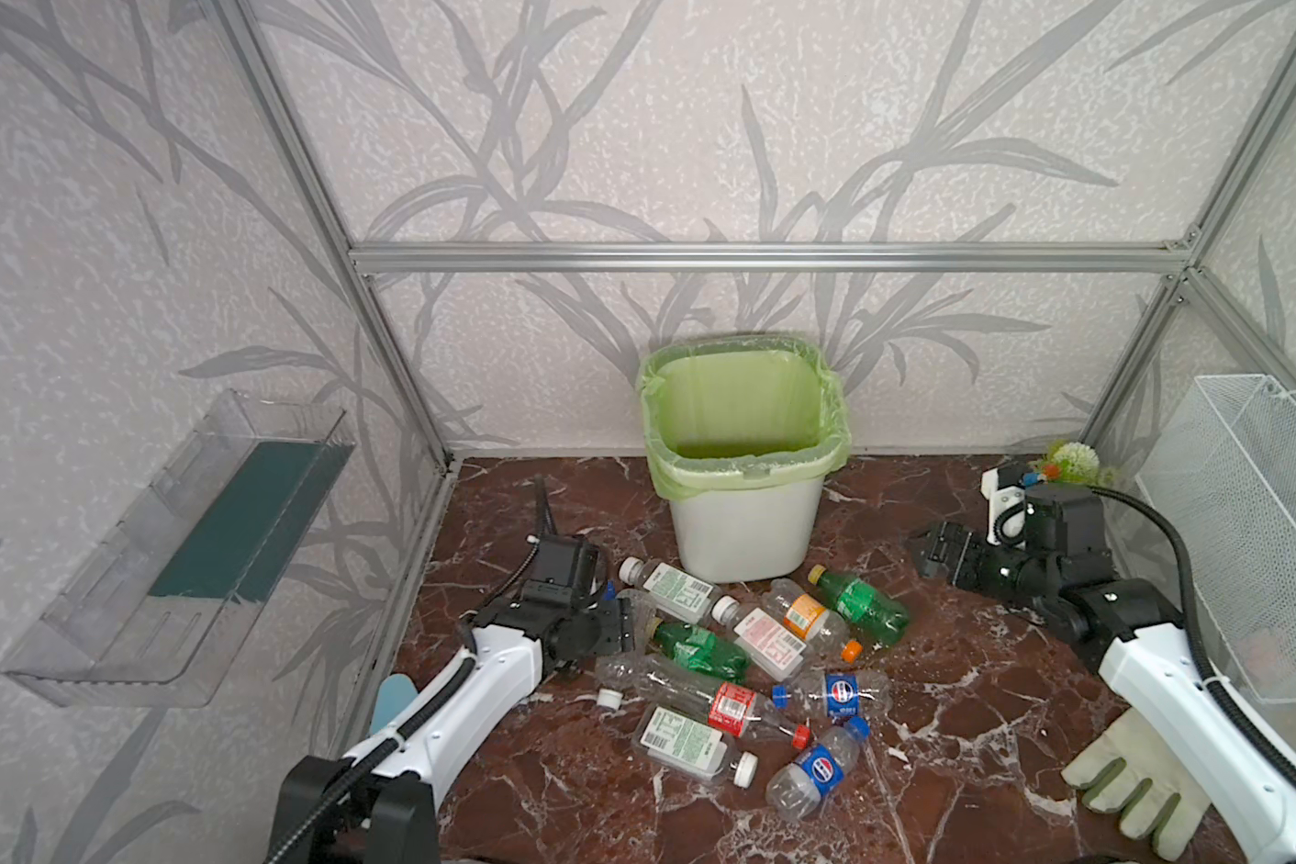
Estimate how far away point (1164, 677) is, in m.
0.51
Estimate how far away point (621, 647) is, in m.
0.80
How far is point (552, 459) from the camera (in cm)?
125.1
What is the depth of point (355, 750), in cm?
45.6
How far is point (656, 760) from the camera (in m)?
0.87
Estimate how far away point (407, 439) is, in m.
1.18
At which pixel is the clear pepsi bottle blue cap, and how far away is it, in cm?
(816, 774), 81.9 cm
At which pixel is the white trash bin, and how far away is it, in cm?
(735, 536), 101.1 cm
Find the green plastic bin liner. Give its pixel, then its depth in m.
(716, 411), 1.053 m
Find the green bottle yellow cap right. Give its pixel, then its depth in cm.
(879, 618), 96.5 cm
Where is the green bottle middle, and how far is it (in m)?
(699, 648), 0.942 m
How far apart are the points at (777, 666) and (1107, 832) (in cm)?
45.0
